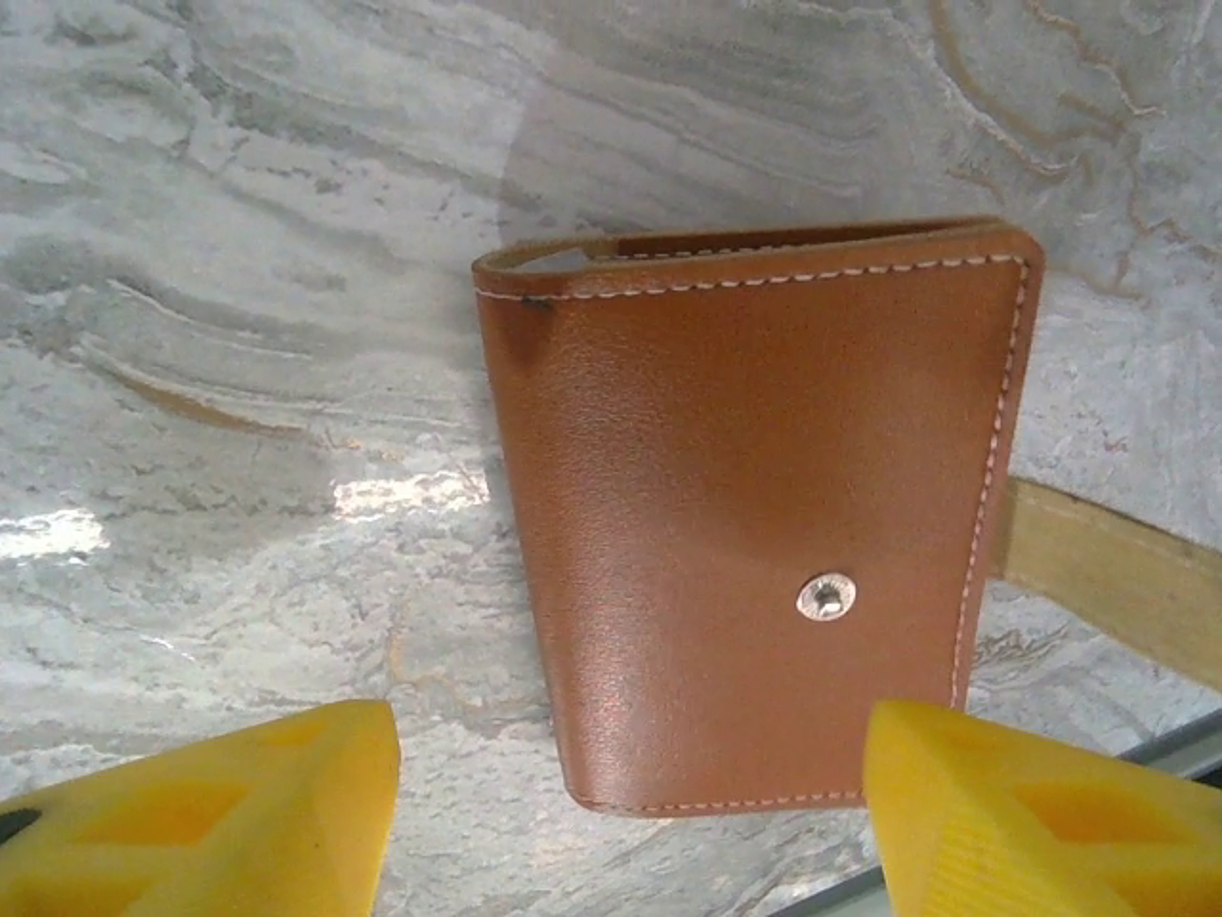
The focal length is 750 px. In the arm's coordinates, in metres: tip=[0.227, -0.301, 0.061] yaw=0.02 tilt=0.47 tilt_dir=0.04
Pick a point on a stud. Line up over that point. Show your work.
Stud: pixel (825, 597)
Spot straight below the gripper: (541, 606)
Gap right in the picture ~ 0.040 m
Gap up in the picture ~ 0.002 m
Picture right, in the arm's axes = (cos(yaw), sin(yaw)) = (cos(0.02), sin(0.02)) = (1.000, 0.020)
Picture up, in the arm's axes = (-sin(yaw), cos(yaw)) = (-0.020, 1.000)
Move = gap right * picture right + gap up * picture up = 0.040 * (1.000, 0.020) + 0.002 * (-0.020, 1.000) = (0.040, 0.003) m
New position = tip + move = (0.227, -0.301) + (0.040, 0.003) = (0.267, -0.298) m
Length of the move = sqrt(0.040**2 + 0.003**2) = 0.040 m
Already lined up (within 0.02 m)? 0.040 >= 0.02, so no
